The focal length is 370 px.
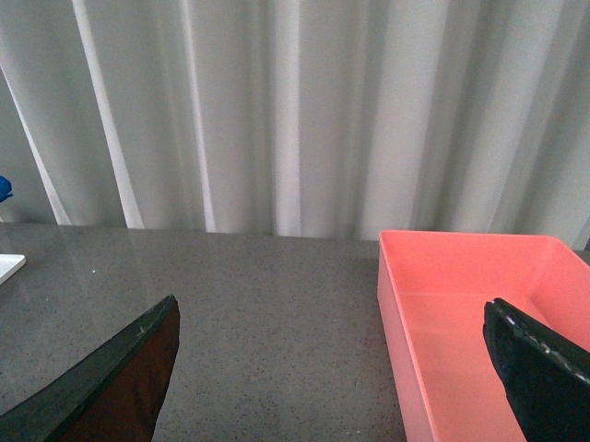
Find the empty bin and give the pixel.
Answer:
(453,341)

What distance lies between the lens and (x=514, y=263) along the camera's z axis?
52.7 centimetres

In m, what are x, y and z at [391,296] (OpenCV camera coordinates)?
(0.108, 0.080, 0.412)

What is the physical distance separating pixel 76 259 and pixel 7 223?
25.1cm

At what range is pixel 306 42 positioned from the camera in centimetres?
52.1

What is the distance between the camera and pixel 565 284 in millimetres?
474

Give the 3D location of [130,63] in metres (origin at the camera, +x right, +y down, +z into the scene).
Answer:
(-0.258, -0.254, 0.572)

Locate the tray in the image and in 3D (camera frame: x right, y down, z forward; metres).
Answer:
[10, 267], at (-0.468, 0.069, 0.597)

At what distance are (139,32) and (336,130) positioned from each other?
1.113ft

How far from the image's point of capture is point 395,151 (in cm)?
60.5

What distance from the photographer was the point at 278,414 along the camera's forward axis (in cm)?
37.9

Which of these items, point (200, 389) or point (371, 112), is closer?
point (200, 389)

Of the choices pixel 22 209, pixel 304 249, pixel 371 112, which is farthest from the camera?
pixel 22 209

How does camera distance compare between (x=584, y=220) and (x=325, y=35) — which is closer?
(x=325, y=35)

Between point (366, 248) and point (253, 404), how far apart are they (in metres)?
0.354

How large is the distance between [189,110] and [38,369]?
0.423m

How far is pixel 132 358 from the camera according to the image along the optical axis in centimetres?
7.7

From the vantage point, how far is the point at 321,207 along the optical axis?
2.204 feet

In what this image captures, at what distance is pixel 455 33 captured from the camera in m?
0.521
